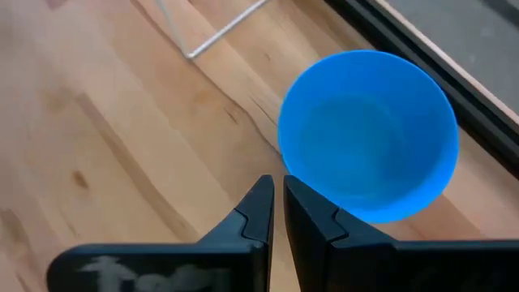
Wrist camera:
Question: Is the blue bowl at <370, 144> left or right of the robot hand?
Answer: right

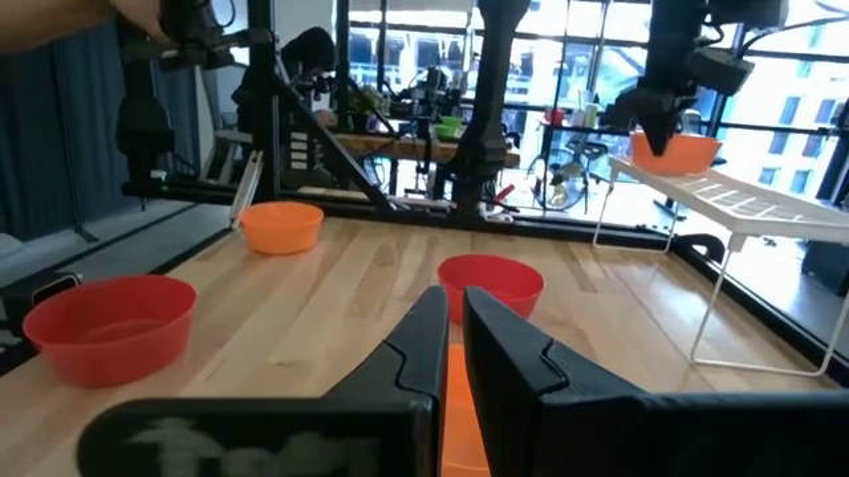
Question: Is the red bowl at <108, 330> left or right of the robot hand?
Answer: left

